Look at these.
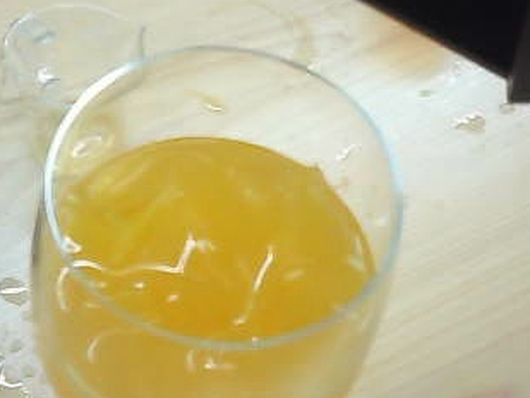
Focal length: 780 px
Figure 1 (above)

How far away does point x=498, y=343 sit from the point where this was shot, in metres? 0.354
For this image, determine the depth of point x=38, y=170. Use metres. 0.368
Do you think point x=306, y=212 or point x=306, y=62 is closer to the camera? point x=306, y=212
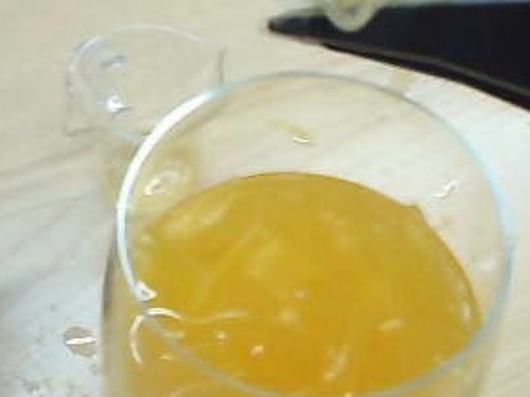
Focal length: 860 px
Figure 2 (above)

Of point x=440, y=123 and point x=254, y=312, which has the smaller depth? point x=254, y=312
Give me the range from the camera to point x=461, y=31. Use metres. 0.150
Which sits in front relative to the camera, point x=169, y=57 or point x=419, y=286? point x=419, y=286
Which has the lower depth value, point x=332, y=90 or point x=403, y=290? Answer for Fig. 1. point x=403, y=290
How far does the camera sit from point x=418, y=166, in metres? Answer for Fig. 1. 0.401
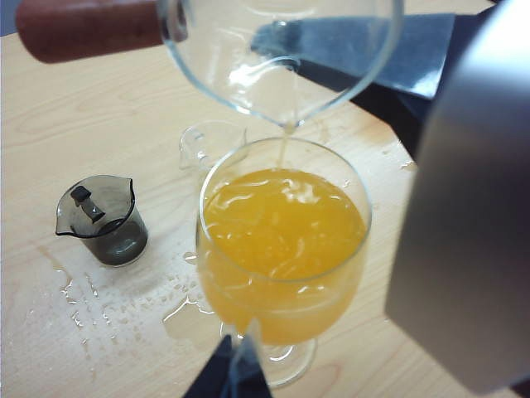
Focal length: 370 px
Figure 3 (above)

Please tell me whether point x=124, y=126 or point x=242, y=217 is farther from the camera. point x=124, y=126
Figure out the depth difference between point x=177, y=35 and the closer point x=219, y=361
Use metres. 0.024
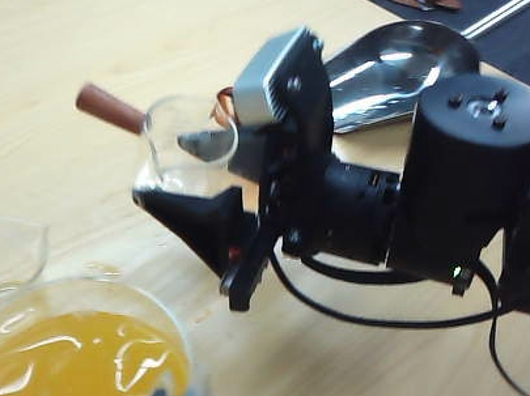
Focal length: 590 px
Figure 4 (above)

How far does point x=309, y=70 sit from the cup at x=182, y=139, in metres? 0.084
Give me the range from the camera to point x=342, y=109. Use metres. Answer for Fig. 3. 0.455
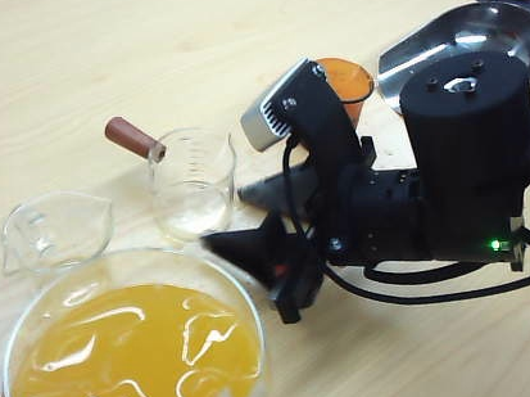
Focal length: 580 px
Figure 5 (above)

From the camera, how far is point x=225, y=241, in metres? 0.363
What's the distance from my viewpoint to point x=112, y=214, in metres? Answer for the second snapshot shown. 0.376
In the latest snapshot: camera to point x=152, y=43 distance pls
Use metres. 0.575
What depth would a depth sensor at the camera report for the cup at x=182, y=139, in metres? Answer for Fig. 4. 0.343
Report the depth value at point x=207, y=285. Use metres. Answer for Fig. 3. 0.162
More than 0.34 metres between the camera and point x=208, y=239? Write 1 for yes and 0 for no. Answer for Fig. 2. 0
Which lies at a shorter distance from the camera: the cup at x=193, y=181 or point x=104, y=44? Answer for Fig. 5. cup at x=193, y=181
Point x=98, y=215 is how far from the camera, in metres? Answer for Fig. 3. 0.344
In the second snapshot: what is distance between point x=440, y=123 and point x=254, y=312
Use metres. 0.275
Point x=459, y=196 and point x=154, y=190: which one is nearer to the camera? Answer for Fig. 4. point x=459, y=196
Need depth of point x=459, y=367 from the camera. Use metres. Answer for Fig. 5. 0.375
